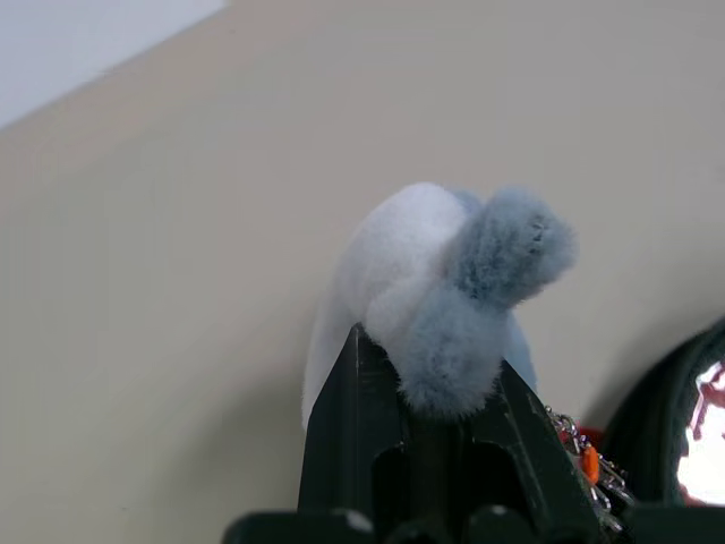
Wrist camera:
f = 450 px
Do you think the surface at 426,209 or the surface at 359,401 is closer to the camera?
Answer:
The surface at 359,401.
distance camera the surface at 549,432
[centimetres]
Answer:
About 6.2 centimeters.
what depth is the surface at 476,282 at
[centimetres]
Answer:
About 6.3 centimeters.
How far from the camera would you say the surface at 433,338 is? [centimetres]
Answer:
About 6.2 centimeters.
